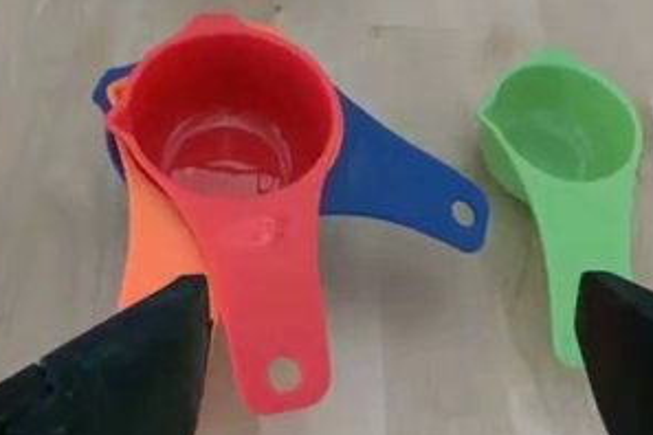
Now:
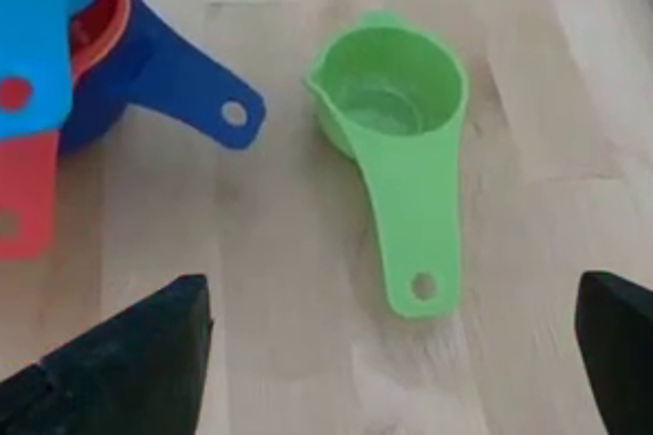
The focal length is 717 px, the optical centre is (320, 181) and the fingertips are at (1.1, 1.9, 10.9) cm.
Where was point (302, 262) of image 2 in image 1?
[462, 301]
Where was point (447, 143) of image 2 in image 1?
[620, 192]
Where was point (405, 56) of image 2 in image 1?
[576, 96]
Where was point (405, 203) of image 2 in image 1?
[578, 251]
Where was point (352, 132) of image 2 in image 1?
[525, 173]
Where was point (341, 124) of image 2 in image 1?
[515, 163]
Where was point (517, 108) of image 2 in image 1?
out of view
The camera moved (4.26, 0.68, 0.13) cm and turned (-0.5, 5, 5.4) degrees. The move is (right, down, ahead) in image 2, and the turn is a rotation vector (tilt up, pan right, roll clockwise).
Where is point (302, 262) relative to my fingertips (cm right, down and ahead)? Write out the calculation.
Same point in image 1: (462, 301)
Lens distortion: small
Corrected for the turn = (462, 301) rotated by (0.5, -5, -5.4) degrees = (408, 282)
Parallax in x = 408 - 302 = 106 px
Pixels from centre = 408 - 320 = 88 px
Depth = (focal length * move right - pixels from centre * move ahead) / parallax = (717 * 4.26 - 88 * 0.13) / 106 = (3054.42 - 11.44) / 106 = 3042.98 / 106 = 28.7 cm
Right of the camera = (x - centre x) * depth / focal length = (302 - 320) * 28.7 / 717 = -0.7 cm
Down from the camera = (y - centre y) * depth / focal length = (262 - 181) * 28.7 / 717 = 3.2 cm
Offset = (right, down, depth) - fingertips = (-0.7, 3.2, 28.7) - (1.1, 1.9, 10.9) = (-1.8, 1.3, 17.8) cm
Between the fingers? no
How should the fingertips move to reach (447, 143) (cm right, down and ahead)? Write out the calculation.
Same point in image 1: (620, 192)
Lens distortion: small
Corrected for the turn = (620, 192) rotated by (0.5, -5, -5.4) degrees = (548, 161)
Parallax in x = 548 - 447 = 101 px
Pixels from centre = 548 - 320 = 228 px
Depth = (focal length * move right - pixels from centre * move ahead) / parallax = (717 * 4.26 - 228 * 0.13) / 101 = (3054.42 - 29.64) / 101 = 3024.78 / 101 = 29.9 cm
Right of the camera = (x - centre x) * depth / focal length = (447 - 320) * 29.9 / 717 = 5.3 cm
Down from the camera = (y - centre y) * depth / focal length = (143 - 181) * 29.9 / 717 = -1.6 cm
Offset = (right, down, depth) - fingertips = (5.3, -1.6, 29.9) - (1.1, 1.9, 10.9) = (4.2, -3.5, 19.0) cm
Between the fingers? no
